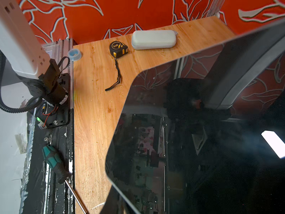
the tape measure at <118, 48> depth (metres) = 0.464
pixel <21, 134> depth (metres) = 0.332
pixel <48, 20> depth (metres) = 0.459
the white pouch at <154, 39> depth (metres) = 0.482
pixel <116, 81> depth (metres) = 0.435
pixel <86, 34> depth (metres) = 0.547
